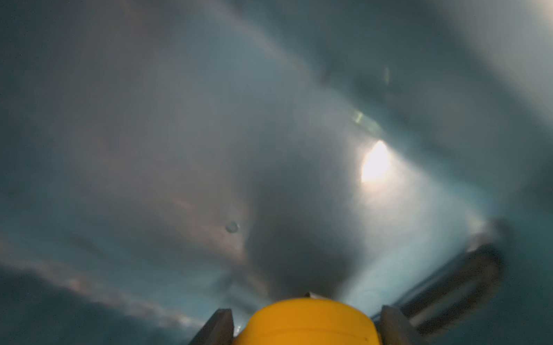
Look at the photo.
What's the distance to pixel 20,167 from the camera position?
10.2 cm.
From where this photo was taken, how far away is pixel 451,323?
10.8 cm.
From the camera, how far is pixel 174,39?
7.9 cm.
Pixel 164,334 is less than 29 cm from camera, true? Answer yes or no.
Yes.
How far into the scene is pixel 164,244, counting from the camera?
11.6 cm.
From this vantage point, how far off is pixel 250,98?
8.5 cm.
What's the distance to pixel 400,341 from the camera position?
6.8 cm.
